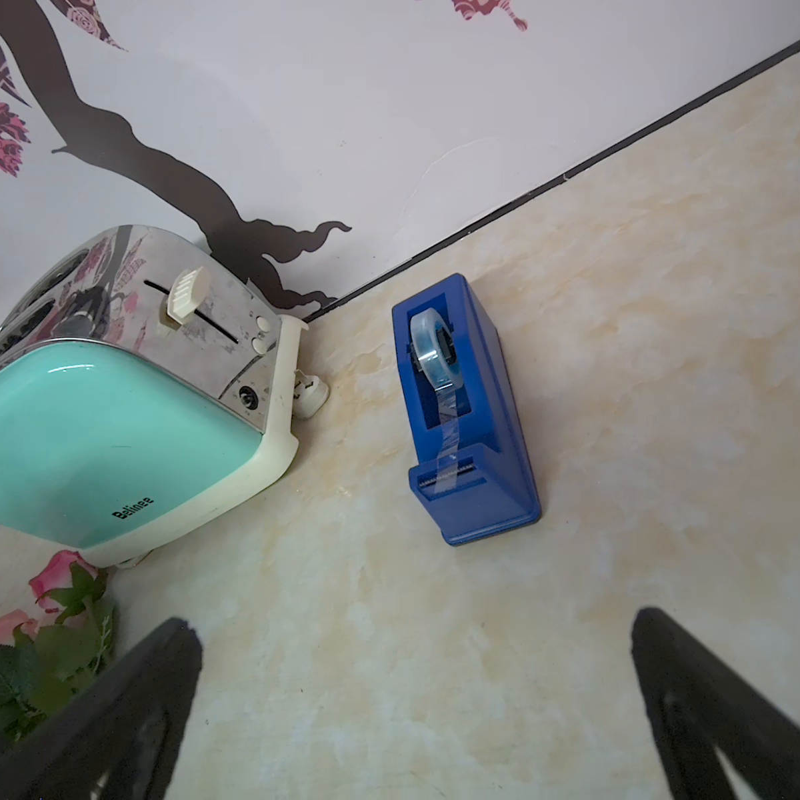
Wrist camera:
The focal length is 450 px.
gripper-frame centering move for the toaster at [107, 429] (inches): left 8.5, down 3.1
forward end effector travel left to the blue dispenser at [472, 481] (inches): 5.0
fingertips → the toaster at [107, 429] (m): 0.307
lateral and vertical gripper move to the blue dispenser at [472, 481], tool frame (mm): right 29, down 60
